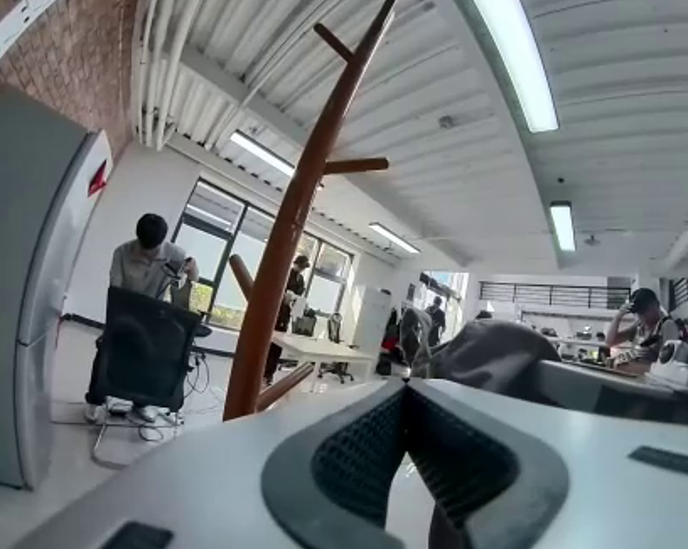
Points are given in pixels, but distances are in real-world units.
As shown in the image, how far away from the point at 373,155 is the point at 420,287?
102.36 inches

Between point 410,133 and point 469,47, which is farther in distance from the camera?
point 410,133

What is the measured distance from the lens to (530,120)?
3.688ft

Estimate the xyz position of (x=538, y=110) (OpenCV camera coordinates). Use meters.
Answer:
(1.099, -0.976, 1.032)

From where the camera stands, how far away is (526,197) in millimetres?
2339

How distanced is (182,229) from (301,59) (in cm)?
313.0

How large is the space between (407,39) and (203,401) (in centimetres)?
339.7

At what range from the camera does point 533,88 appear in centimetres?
92.4

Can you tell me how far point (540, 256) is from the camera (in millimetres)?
3570

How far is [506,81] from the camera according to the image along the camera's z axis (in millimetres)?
1236

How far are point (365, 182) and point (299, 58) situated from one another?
66.24 inches

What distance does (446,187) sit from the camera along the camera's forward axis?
9.109 feet

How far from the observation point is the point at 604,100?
963 mm

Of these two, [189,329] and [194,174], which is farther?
[194,174]

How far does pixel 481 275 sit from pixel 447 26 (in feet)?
12.708

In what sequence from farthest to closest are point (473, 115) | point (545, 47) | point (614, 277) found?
point (614, 277) > point (473, 115) > point (545, 47)

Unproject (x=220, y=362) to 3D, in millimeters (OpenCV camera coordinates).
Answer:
(-1813, 1272, 3578)

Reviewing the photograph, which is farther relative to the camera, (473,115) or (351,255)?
(351,255)

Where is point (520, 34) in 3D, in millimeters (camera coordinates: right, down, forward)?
(751, -1125, 697)

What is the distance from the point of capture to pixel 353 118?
7.240 feet

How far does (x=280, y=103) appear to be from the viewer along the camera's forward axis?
2.278m

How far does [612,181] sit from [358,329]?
4.488 m

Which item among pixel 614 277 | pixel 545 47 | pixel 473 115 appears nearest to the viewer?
pixel 545 47
